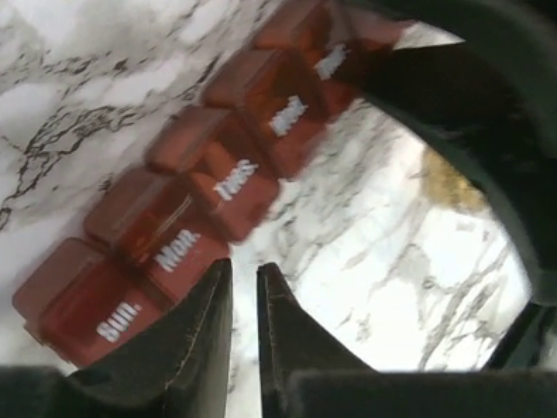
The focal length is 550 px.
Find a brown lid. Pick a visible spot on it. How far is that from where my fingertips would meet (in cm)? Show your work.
Where the fingertips would meet: pixel (243, 272), depth ≈ 14.9 cm
Brown lid: pixel (74, 259), depth ≈ 15.0 cm
Ahead = object depth − fingertip depth = 15.0 − 14.9 = 0.1 cm
Right of the fingertips ≈ -4.6 cm
Down from the fingertips ≈ -0.3 cm
Total distance = √(ahead² + right² + down²) = √(0.1² + (-4.6)² + (-0.3)²) = 4.6 cm
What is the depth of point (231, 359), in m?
0.224
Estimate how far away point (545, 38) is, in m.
0.110
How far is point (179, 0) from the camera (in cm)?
17.3
